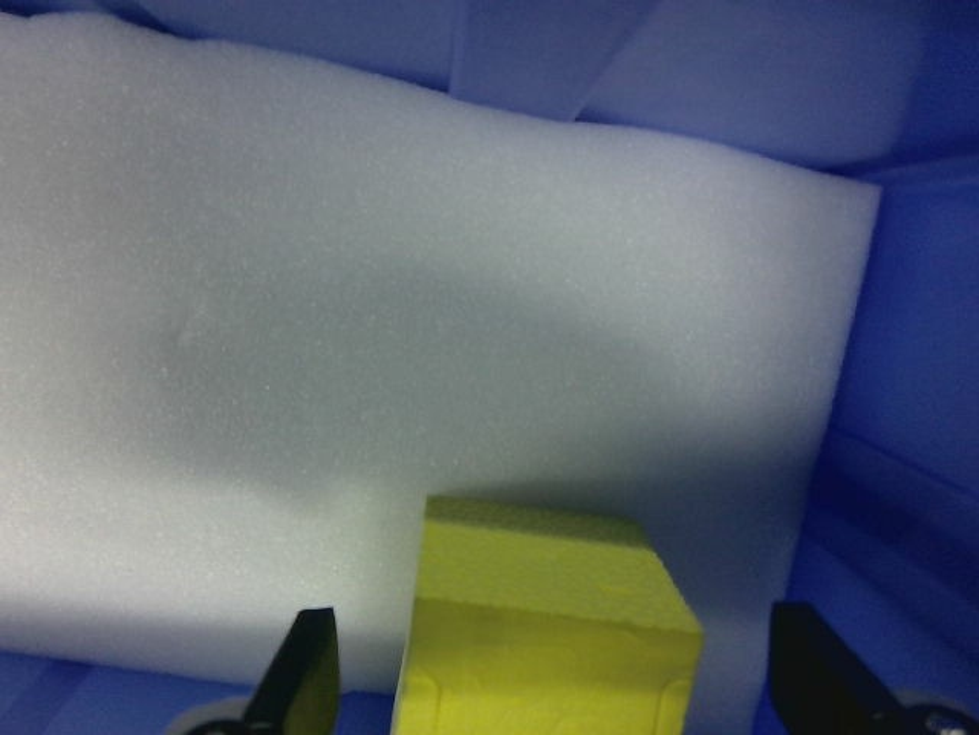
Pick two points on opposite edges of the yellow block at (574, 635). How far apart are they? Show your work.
True size: about 6.2 cm
Edge pixels: (413, 613), (699, 653)
Size in pixels = sqrt((699 - 413)^2 + (653 - 613)^2) = 289 px
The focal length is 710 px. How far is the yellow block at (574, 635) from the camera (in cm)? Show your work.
Distance from the camera = focal length * true size / size in pixels = 710 * 6.2 / 289 = 15.2 cm
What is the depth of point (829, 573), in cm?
20.5
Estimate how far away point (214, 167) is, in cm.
18.0
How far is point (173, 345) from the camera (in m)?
0.188
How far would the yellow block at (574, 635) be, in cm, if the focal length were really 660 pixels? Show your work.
Distance from the camera = focal length * true size / size in pixels = 660 * 6.2 / 289 = 14.2 cm
